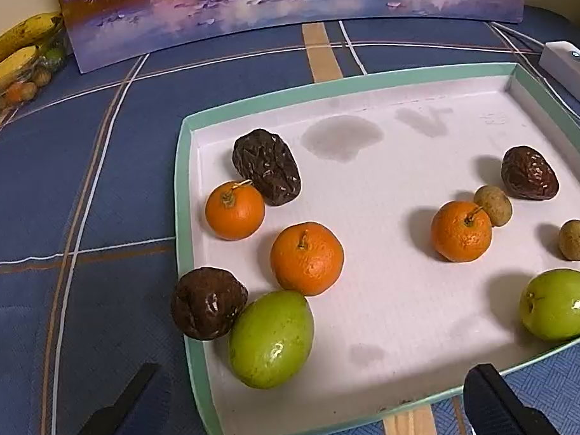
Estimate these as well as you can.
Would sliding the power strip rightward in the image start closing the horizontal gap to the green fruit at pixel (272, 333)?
no
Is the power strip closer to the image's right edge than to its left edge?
yes
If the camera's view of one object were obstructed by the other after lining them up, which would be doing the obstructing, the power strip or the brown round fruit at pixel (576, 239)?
the brown round fruit
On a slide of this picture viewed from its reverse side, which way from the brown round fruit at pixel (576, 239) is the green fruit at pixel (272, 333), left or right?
right
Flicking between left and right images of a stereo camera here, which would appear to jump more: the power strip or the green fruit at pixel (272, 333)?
the green fruit
